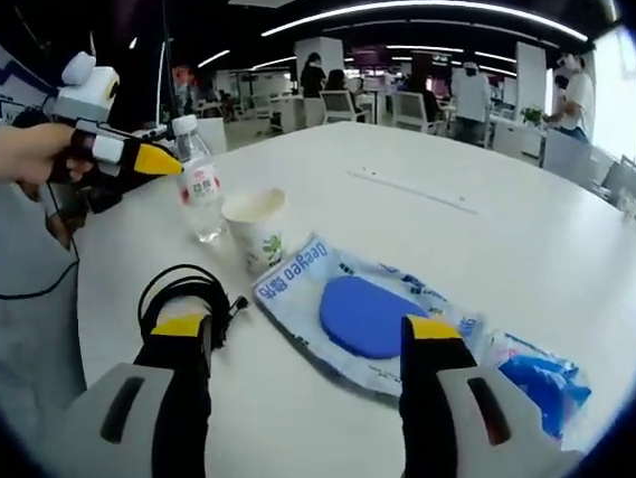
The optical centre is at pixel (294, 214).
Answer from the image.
Query: In the camera's frame, with x right, y down, z forward, what is the (x, y, z) position of the bottle in cm?
Result: (-13.1, -3.6, 27.7)
Query: how far is the paper cup from the camera along each axis (x right, y down, z forward)? give three numbers in cm.
Result: (-4.5, 0.8, 21.2)
